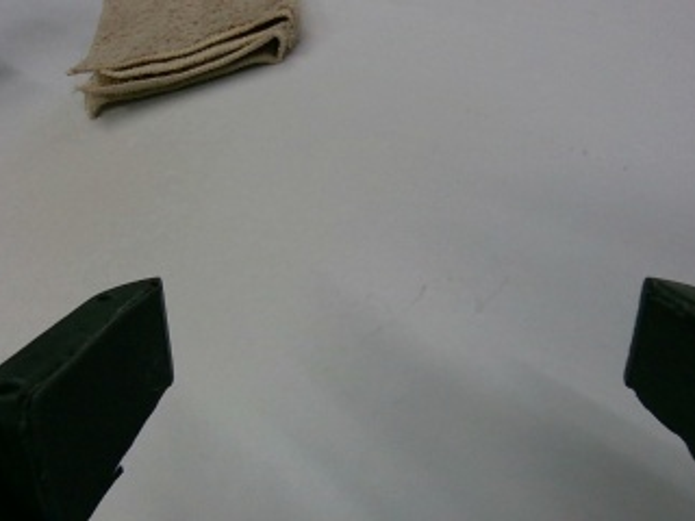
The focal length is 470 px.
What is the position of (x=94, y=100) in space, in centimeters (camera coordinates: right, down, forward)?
(-14.0, -8.8, 26.0)

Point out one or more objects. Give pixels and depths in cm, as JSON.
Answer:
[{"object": "towel", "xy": [187, 51], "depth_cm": 25.5}]

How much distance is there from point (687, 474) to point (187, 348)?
144 mm

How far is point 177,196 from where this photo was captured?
8.25 inches

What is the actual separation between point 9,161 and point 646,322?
0.308 meters

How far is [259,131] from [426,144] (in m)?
0.082

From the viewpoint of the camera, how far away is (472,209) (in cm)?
16.7

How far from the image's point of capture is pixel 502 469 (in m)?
0.116

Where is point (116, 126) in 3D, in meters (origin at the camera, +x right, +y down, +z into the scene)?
(-0.126, -0.073, 0.258)

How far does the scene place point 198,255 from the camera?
185 millimetres

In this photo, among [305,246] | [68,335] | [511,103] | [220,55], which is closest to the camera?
[68,335]

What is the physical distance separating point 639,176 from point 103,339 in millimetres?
167

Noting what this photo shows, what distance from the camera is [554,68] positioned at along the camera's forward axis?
20.3 centimetres

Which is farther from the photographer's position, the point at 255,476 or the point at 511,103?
the point at 511,103

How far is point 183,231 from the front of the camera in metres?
0.195

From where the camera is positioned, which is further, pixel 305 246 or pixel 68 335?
pixel 305 246

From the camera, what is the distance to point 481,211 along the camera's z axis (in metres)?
0.166

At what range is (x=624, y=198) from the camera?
155mm
